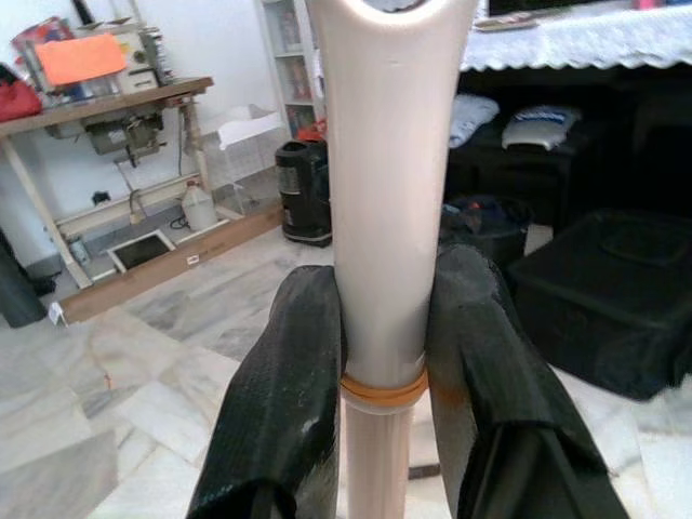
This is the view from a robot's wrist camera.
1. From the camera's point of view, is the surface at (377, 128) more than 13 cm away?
No
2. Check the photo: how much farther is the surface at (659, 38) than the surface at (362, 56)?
86.0 cm
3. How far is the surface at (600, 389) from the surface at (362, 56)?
107.2 cm
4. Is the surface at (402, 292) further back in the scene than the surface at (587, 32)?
No
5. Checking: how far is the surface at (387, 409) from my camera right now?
9.8 cm
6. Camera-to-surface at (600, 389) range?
93.8 cm
